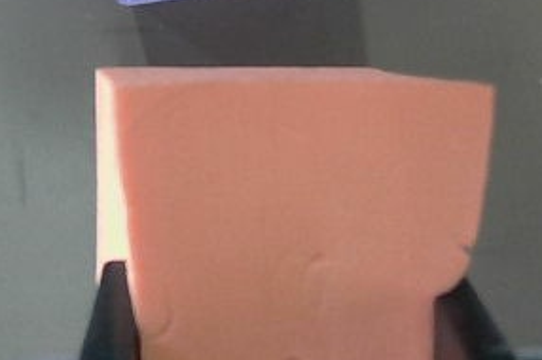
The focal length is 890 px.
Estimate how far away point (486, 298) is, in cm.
27.5
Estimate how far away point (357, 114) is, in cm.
13.4
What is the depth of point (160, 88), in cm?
13.0
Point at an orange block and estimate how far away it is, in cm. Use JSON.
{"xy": [290, 211], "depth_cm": 13.4}
